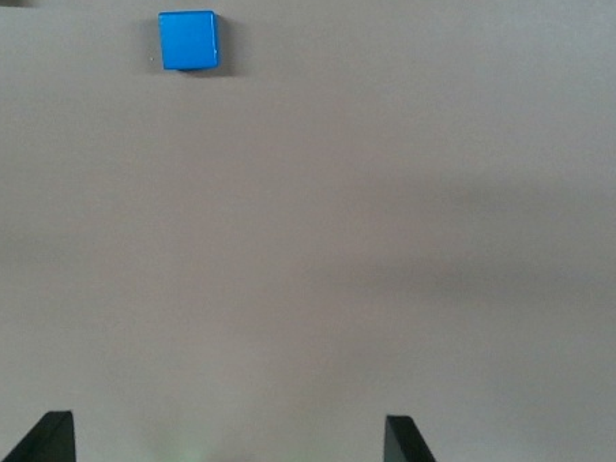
<question>The spot at pixel [78, 240] closer than 30 cm to the lens?</question>
<answer>nope</answer>
<question>Work out how far the spot at pixel [530, 196] is from the spot at pixel [421, 78]. [cm]</question>
<answer>18.3</answer>
<question>If I'm looking through this camera, how far away is the spot at pixel [175, 292] (cm)?</question>
<answer>60.8</answer>
<question>Does the spot at pixel [421, 78] sit beyond the 20 cm mark from the camera?</question>
<answer>yep</answer>
